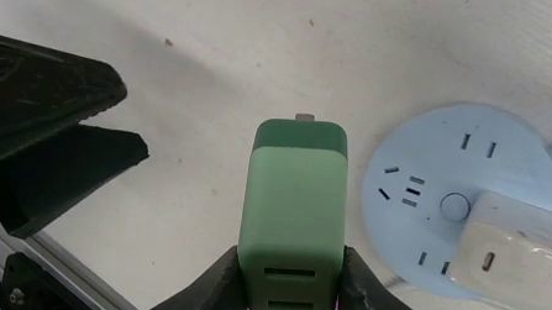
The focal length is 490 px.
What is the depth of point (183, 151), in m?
0.34
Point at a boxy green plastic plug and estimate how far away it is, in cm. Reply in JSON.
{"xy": [290, 250], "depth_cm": 11.8}
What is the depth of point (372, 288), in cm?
10.9
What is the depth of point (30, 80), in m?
0.16
